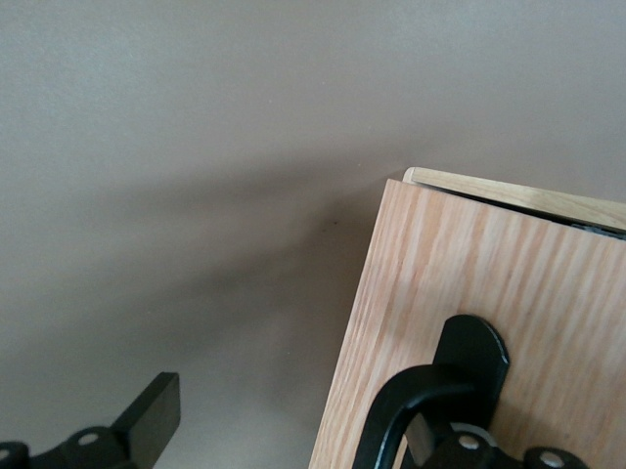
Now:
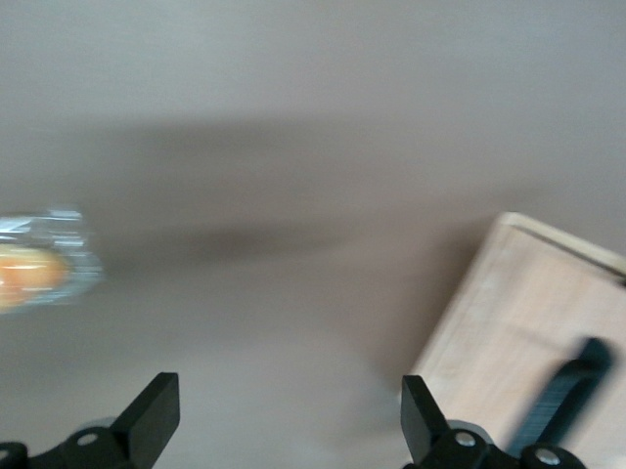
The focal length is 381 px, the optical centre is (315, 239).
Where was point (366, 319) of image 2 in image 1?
[246, 349]
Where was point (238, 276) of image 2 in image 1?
[12, 321]
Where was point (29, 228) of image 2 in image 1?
out of view
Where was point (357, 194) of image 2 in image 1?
[169, 179]
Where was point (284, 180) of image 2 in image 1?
[38, 172]
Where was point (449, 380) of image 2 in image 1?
hidden
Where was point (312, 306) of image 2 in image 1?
[154, 344]
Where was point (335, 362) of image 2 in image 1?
[220, 413]
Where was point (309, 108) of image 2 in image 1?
[40, 60]
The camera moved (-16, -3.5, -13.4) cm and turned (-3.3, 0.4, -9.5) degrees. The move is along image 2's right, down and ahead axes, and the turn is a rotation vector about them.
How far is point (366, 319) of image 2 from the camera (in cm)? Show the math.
In image 1: (246, 349)
Lens distortion: small
With the camera's turn undone = (246, 349) rotated by (3.3, -0.4, 9.5) degrees = (229, 313)
Shift in x = 229 - 366 = -137 px
Pixels from centre = 229 - 315 = -86 px
Depth = (focal length · move right - pixels from centre · move ahead) / shift = (381 · (-16) - (-86) · (-13.4)) / (-137) = (-6096 - 1152.4) / (-137) = -7248.4 / (-137) = 52.9 cm
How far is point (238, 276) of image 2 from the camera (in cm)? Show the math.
In image 1: (12, 321)
Lens distortion: small
With the camera's turn undone = (12, 321) rotated by (3.3, -0.4, 9.5) degrees = (2, 248)
Shift in x = 2 - 238 = -236 px
Pixels from centre = 2 - 315 = -313 px
Depth = (focal length · move right - pixels from centre · move ahead) / shift = (381 · (-16) - (-313) · (-13.4)) / (-236) = (-6096 - 4194.2) / (-236) = -10290.2 / (-236) = 43.6 cm
